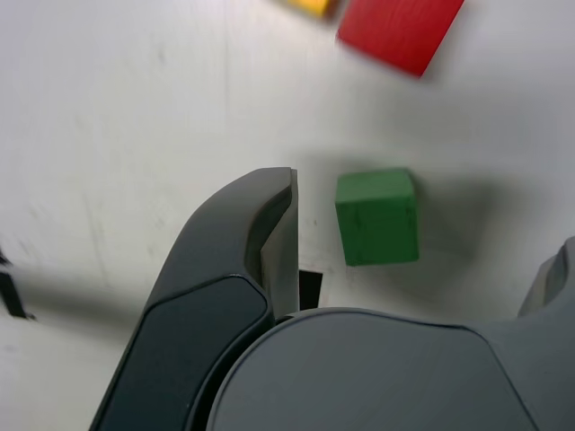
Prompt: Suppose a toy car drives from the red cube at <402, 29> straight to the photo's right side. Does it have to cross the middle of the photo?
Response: no

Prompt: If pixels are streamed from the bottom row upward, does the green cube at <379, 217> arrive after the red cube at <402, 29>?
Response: no

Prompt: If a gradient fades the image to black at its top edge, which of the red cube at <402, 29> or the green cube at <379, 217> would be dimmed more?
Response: the red cube

